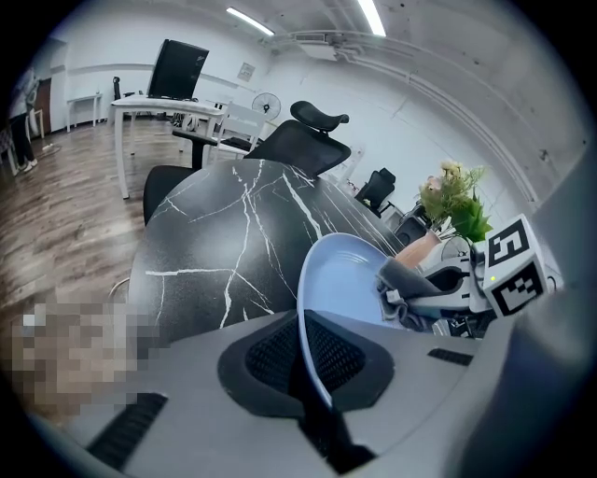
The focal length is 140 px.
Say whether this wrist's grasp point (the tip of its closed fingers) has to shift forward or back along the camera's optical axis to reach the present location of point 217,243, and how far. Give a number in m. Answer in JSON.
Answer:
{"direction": "forward", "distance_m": 0.020}

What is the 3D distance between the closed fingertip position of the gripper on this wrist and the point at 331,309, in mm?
44

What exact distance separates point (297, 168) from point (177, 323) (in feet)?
1.75

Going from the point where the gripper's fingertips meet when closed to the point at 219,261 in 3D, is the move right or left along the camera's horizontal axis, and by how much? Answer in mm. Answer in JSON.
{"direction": "left", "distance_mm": 80}

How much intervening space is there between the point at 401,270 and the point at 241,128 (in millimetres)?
1479

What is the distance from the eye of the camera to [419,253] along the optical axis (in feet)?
1.01

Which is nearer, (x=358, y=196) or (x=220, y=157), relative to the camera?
(x=220, y=157)

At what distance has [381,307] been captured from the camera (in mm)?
162

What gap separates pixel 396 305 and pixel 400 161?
9.734 feet

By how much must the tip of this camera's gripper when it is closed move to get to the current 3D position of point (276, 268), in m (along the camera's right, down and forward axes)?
(-0.031, -0.024, 0.036)

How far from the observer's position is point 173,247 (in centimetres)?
10.1

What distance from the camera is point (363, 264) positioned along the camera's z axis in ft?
0.67

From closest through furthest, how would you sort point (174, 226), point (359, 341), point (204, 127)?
point (359, 341)
point (174, 226)
point (204, 127)

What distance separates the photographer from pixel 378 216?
7.101 ft

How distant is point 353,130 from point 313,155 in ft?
8.73

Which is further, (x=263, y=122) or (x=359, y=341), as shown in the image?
(x=263, y=122)

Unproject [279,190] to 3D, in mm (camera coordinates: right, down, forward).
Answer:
(-38, -102, 276)

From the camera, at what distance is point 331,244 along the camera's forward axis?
0.573 feet

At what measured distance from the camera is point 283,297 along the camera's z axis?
0.13 metres

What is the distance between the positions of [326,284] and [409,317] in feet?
0.49

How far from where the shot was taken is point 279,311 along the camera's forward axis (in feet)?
0.38

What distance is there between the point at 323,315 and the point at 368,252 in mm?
151

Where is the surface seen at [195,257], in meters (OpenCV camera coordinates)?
(-0.091, 0.014, 0.108)

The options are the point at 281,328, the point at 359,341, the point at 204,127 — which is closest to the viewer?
the point at 359,341

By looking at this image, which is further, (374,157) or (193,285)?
(374,157)

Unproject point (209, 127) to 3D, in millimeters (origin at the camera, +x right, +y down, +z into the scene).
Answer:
(-724, -930, 846)

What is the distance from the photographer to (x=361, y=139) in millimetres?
2272
